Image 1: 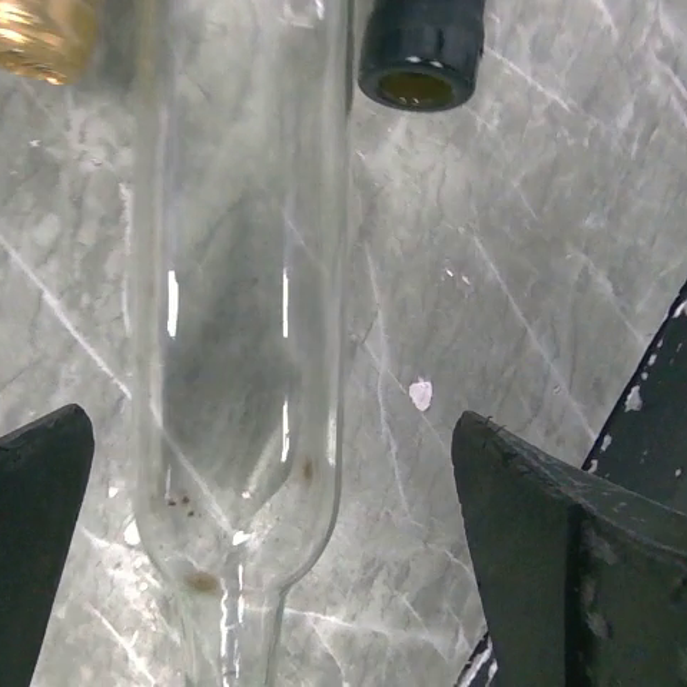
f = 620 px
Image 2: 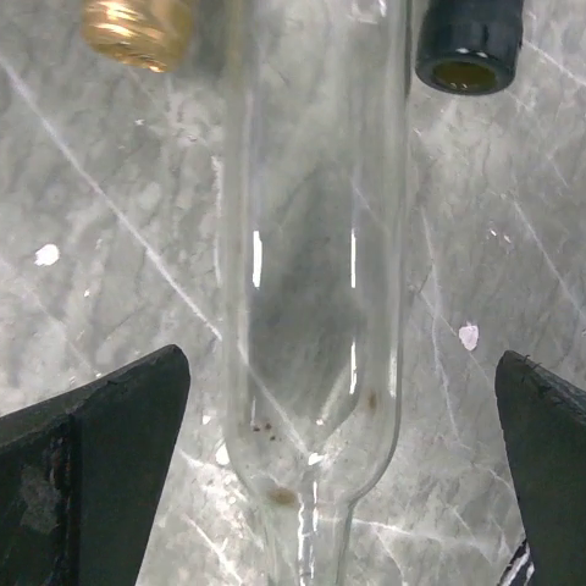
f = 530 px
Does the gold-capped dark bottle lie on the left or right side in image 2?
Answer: Left
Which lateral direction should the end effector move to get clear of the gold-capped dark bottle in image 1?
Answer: Right
